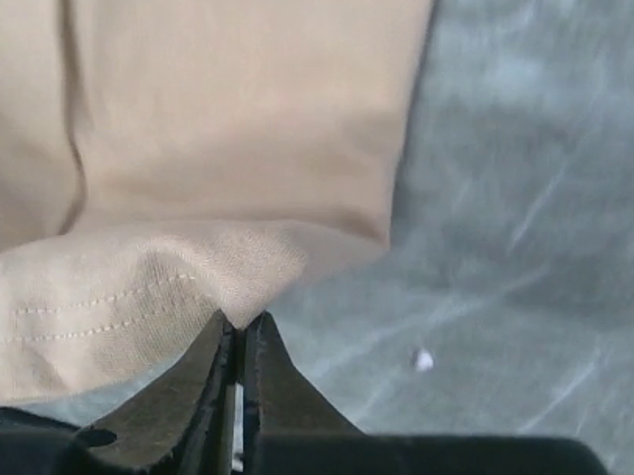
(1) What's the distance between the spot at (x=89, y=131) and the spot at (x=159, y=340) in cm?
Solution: Roughly 10.2 cm.
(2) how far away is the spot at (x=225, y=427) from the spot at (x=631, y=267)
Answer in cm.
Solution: Roughly 15.8 cm.
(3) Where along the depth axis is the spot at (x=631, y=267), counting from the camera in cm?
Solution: Roughly 20.3 cm.
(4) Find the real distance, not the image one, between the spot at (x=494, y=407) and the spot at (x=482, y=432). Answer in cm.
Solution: Roughly 1.2 cm.
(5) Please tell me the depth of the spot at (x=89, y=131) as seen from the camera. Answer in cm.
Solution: Roughly 21.1 cm.
